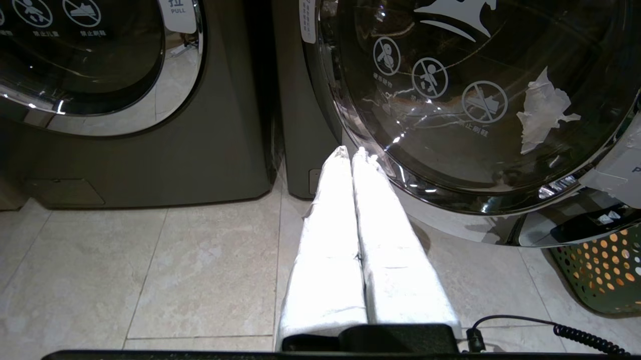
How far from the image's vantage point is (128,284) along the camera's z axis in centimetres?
77.4

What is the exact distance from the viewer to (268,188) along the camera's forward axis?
3.082 feet

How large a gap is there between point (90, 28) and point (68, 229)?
57.6 cm

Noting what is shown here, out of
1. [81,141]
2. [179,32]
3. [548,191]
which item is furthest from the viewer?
[81,141]

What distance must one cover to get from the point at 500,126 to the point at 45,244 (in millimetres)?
1054

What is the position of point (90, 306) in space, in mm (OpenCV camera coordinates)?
(-529, 289, 741)

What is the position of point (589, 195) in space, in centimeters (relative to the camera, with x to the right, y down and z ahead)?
(27.2, 1.4, 32.4)

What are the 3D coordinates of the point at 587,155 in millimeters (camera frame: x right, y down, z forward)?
(261, -26, 313)

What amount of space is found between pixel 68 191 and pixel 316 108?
0.683 m

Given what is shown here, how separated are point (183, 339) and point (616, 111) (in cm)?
80.7

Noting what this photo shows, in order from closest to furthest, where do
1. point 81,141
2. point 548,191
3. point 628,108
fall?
point 628,108 < point 548,191 < point 81,141

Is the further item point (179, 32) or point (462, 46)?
point (179, 32)

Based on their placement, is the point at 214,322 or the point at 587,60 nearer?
the point at 587,60

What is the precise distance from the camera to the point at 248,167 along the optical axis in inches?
32.75

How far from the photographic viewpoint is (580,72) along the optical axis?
297 millimetres

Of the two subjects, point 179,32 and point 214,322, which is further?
point 214,322

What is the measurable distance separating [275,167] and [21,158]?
0.600m

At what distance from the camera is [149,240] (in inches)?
33.55

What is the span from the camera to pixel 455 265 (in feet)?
2.718

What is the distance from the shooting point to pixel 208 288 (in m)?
0.775

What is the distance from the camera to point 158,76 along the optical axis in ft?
2.001

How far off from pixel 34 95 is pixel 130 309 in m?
0.490

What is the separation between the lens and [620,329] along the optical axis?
0.732 m
